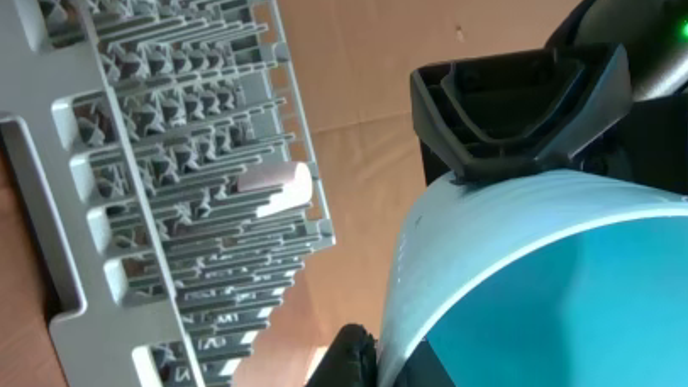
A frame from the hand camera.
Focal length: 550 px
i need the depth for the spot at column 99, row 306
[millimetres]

419

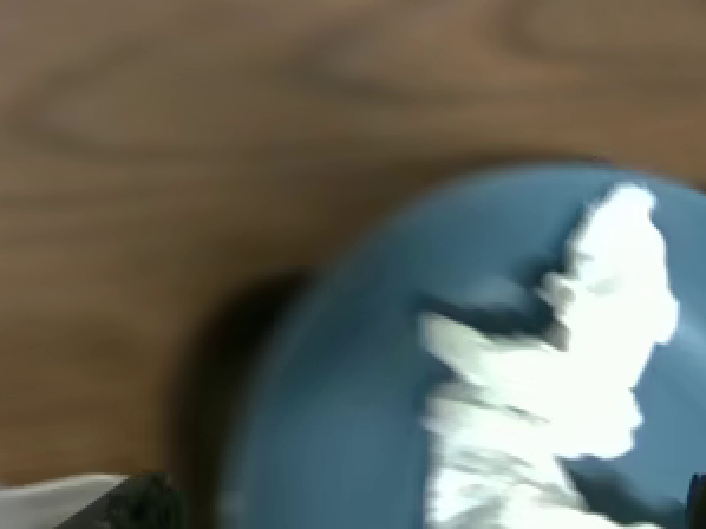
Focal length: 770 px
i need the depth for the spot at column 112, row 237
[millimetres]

284

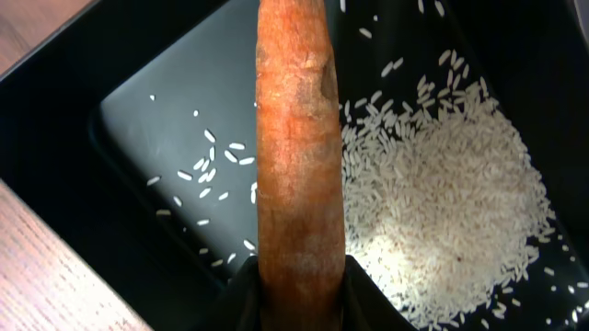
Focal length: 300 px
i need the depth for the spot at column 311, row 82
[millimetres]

66

